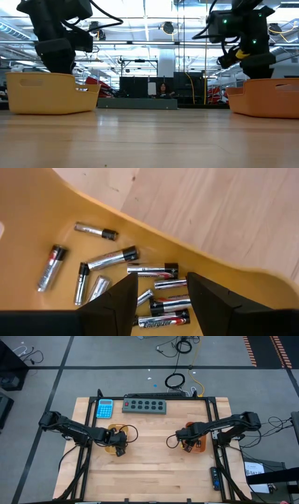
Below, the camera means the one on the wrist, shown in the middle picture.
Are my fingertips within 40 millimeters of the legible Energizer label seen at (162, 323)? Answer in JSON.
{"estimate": false}
